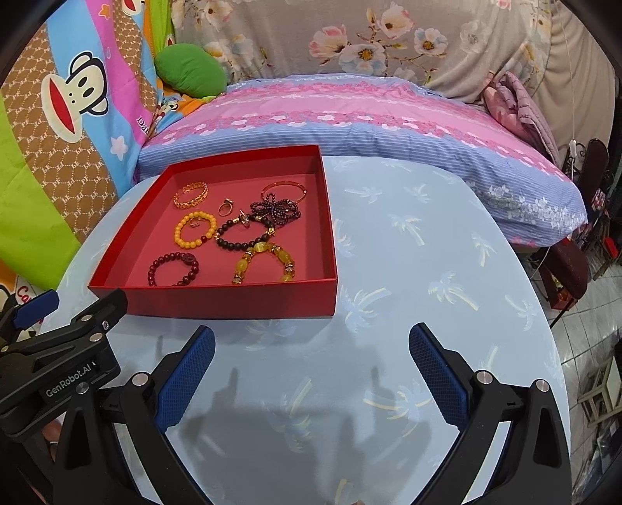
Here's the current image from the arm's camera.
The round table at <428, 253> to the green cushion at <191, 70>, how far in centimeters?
97.6
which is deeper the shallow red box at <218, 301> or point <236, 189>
point <236, 189>
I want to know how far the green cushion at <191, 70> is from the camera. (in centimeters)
59.7
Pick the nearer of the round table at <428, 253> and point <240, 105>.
round table at <428, 253>
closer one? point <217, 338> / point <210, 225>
point <217, 338>
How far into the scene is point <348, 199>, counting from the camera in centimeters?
29.9
